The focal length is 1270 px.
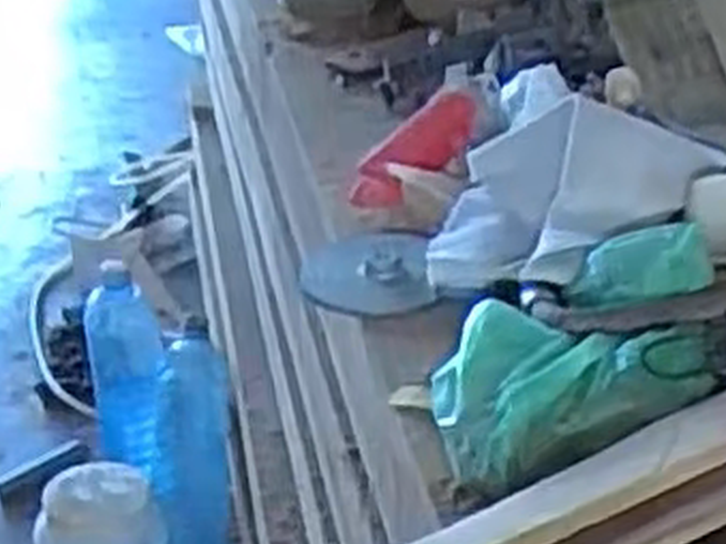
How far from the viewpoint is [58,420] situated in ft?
5.64

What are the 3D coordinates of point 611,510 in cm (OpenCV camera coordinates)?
(10.3, 9.9, 51.3)

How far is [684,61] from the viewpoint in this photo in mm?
945

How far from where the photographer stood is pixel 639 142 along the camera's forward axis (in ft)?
2.43

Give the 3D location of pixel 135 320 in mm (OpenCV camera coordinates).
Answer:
(-255, 58, 1521)

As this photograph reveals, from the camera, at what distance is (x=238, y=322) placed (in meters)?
1.52

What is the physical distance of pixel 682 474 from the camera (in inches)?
20.59

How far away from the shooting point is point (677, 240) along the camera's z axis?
65.3 cm

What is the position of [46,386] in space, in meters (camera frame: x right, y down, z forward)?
(-0.426, 0.160, 1.822)

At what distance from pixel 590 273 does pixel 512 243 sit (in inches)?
2.52

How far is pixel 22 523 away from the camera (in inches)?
60.82

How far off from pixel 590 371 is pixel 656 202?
151mm

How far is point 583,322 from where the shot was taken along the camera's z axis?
2.094ft

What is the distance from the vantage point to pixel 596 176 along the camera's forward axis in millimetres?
729
